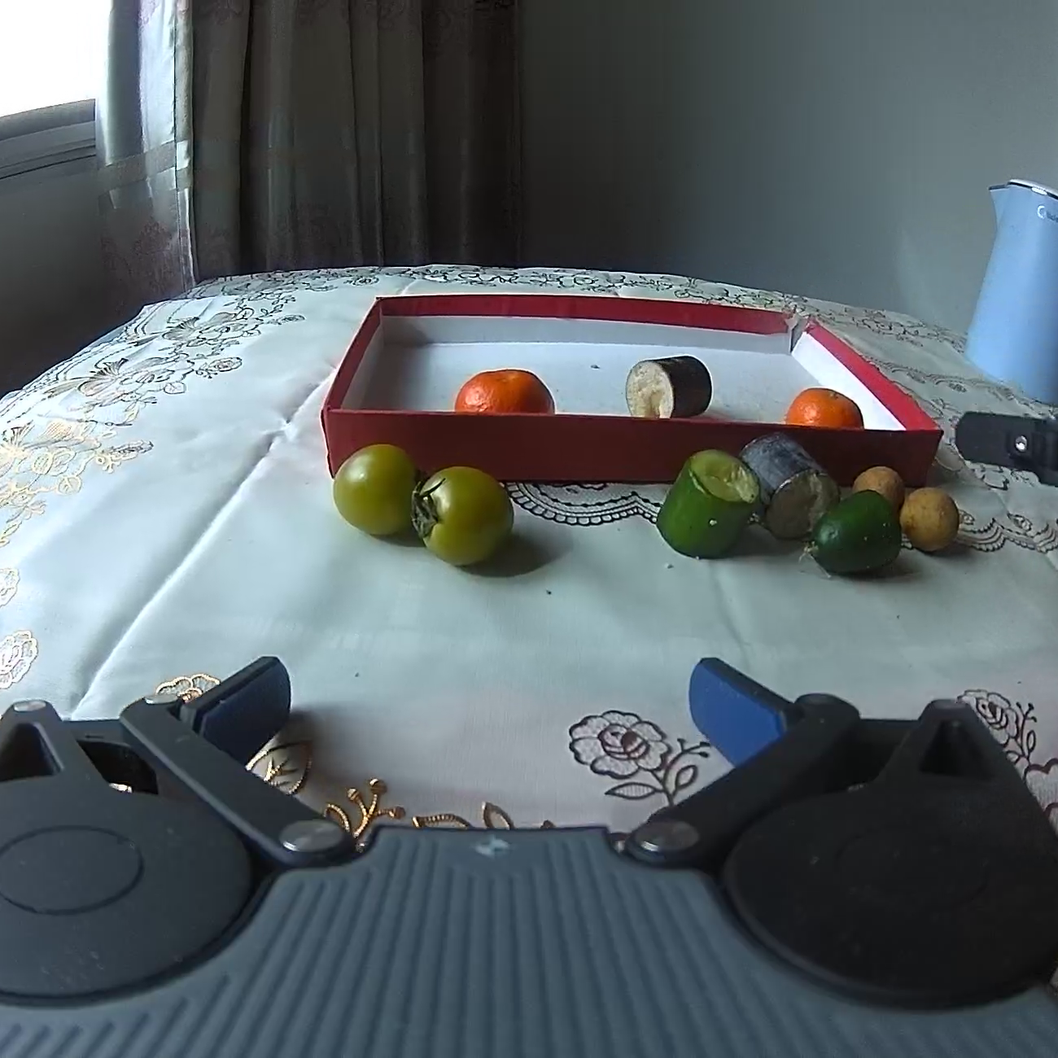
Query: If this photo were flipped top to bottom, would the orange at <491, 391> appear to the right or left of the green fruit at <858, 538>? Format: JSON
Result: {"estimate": "left"}
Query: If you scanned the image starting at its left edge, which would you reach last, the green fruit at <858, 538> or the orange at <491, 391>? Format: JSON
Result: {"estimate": "the green fruit"}
